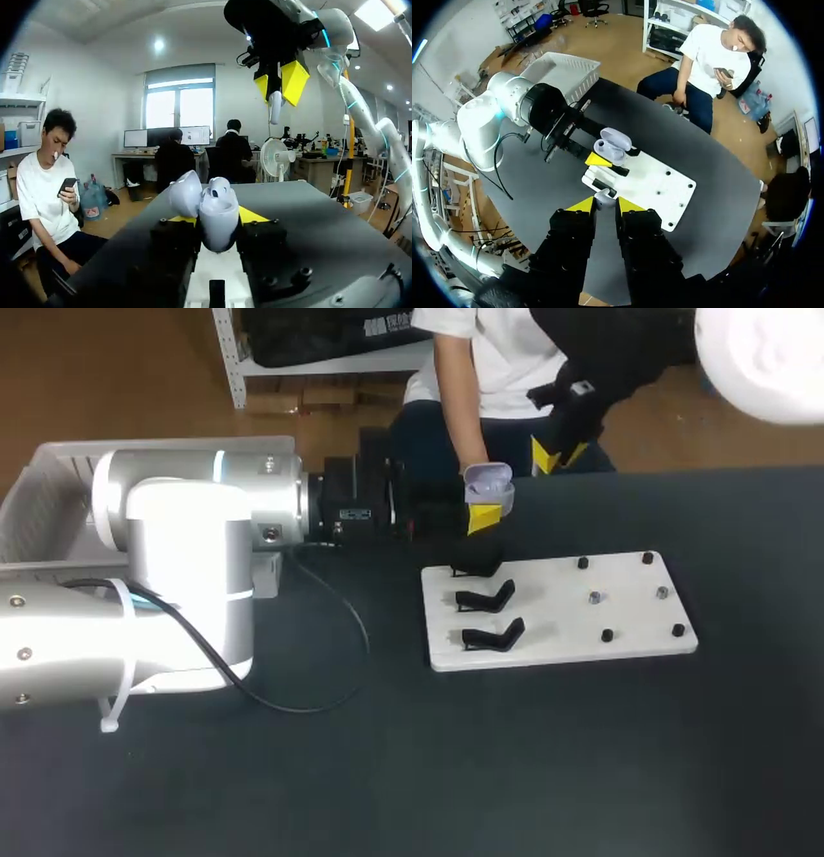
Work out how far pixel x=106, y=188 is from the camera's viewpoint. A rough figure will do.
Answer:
1.8 metres
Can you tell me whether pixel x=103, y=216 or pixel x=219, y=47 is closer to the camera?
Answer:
pixel x=103, y=216
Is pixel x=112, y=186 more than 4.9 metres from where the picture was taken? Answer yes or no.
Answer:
no
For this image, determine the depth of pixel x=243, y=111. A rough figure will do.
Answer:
2.8 metres
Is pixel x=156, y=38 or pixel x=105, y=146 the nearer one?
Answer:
pixel x=156, y=38
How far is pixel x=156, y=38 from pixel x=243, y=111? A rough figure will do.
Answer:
2.1 metres
